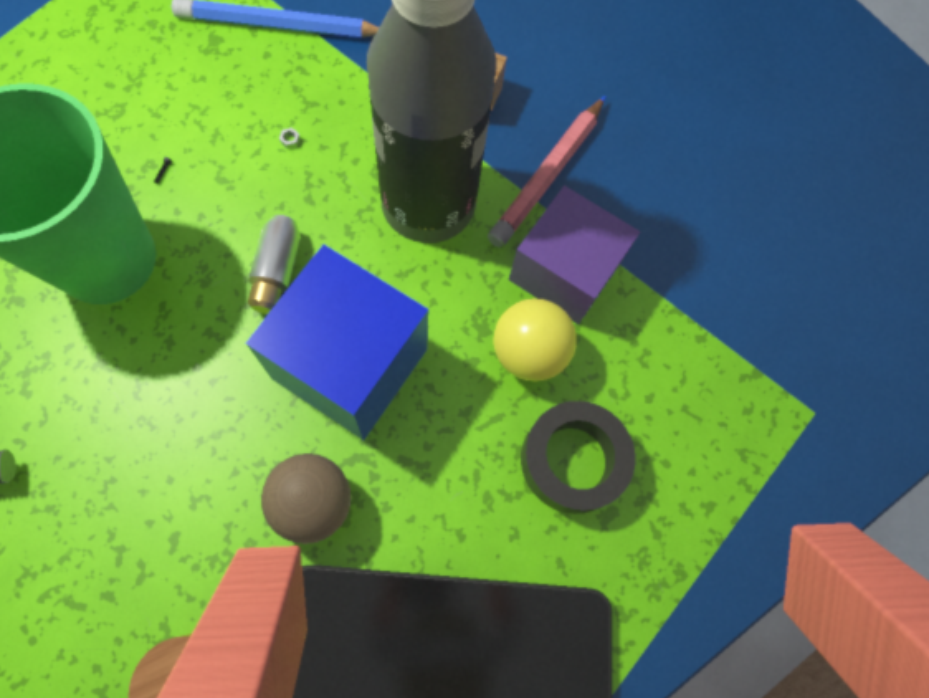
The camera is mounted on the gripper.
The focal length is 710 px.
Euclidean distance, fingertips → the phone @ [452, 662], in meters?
0.228
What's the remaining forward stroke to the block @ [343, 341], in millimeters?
203
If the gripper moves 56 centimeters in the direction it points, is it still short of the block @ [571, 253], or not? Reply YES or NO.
NO.
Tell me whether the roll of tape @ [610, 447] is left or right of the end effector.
right
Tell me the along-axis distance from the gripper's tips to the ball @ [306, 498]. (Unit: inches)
7.2
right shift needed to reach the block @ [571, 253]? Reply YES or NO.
YES.
